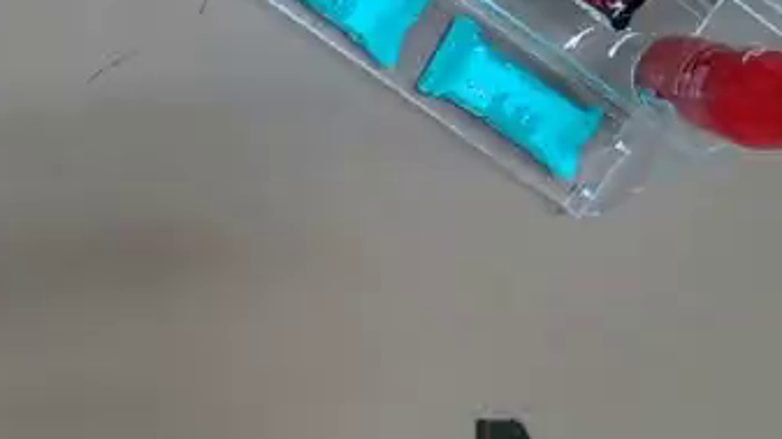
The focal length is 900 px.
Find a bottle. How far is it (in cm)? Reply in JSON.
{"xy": [762, 96], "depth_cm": 42.4}
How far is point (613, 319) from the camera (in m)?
0.656
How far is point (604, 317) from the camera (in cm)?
65.6
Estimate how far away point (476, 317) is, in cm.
65.5
